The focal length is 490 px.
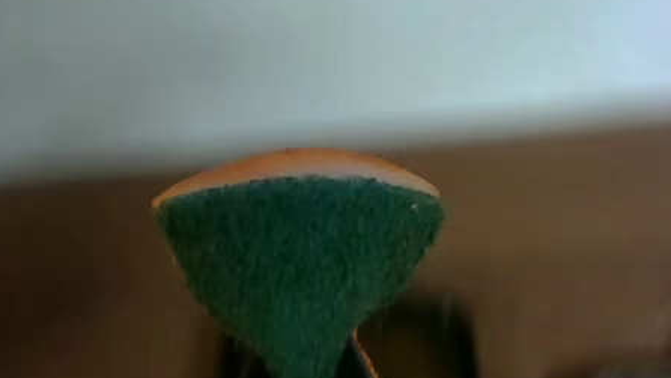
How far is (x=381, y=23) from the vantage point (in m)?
0.423

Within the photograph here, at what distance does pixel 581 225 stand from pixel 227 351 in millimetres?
313

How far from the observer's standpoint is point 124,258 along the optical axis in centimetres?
46.6

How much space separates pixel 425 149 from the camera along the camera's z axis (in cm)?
48.9

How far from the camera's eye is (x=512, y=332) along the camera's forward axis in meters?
0.378

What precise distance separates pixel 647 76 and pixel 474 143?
0.176 m

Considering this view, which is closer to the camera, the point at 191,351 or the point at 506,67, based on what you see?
the point at 191,351

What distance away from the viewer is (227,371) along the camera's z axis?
1.275 feet

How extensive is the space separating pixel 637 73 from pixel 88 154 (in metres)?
0.586

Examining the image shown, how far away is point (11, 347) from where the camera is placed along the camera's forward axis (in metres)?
0.428

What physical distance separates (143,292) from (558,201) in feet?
1.251

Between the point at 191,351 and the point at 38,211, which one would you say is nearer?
the point at 191,351

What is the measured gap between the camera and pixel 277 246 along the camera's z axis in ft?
0.229

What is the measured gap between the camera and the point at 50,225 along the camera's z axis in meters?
0.503

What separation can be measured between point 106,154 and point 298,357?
549 mm

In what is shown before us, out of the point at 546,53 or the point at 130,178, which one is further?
the point at 130,178

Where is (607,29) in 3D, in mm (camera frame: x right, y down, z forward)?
(237, -140, 433)

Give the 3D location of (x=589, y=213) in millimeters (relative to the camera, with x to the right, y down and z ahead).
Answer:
(216, 20, 427)

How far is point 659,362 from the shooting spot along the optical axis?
35.1 centimetres

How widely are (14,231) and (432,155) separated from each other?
1.467 ft

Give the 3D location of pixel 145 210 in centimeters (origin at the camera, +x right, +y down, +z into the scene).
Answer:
(-19.7, 2.2, 49.7)
